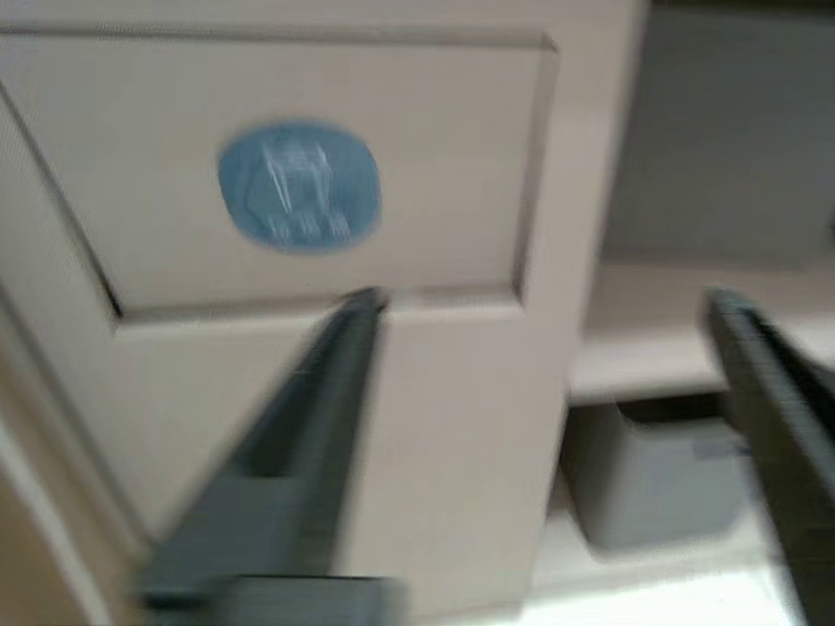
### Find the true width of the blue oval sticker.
Best guess: 99 mm.

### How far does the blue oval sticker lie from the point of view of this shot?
376 mm, roughly.

